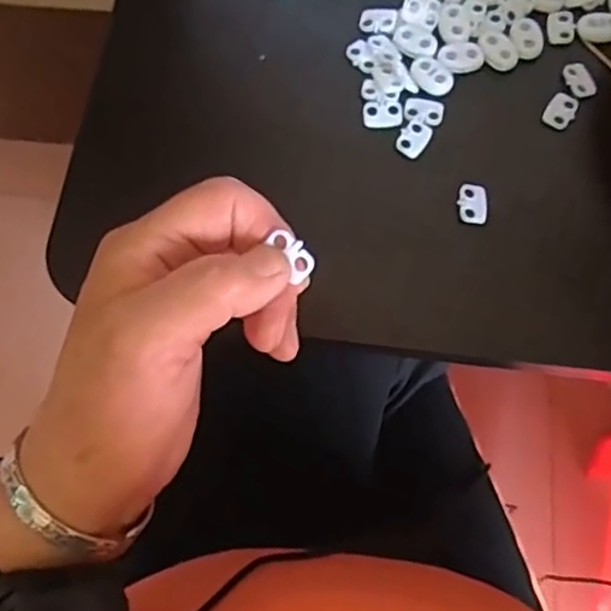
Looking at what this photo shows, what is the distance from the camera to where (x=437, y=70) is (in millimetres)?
336

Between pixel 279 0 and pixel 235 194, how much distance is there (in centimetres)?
17.9

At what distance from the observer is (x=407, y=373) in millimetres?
504

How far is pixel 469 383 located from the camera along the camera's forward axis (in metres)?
1.00

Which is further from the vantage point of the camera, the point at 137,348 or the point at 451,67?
the point at 451,67

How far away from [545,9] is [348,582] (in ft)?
0.99

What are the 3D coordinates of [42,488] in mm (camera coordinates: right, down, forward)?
(-83, 58, 224)

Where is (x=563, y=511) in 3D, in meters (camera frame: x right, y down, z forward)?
(0.358, 0.286, 0.975)

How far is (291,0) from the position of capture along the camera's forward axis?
14.35 inches

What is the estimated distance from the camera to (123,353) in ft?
0.67

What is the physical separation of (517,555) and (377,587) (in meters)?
0.18

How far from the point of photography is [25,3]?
151.4 cm

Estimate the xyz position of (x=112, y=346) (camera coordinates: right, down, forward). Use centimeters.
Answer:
(-5.6, 1.2, 20.5)

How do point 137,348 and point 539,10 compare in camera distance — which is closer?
point 137,348

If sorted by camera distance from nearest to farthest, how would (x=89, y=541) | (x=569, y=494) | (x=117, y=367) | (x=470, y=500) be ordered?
(x=117, y=367), (x=89, y=541), (x=470, y=500), (x=569, y=494)

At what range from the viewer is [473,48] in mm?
339

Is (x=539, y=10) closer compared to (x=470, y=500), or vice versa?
(x=539, y=10)

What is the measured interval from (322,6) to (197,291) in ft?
0.73

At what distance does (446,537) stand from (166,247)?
0.33 m

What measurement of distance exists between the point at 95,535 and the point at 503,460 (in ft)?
2.81

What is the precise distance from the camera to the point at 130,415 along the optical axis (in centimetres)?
21.0

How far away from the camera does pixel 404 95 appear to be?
1.104 ft

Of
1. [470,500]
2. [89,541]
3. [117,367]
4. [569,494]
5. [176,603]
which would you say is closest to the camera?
[117,367]
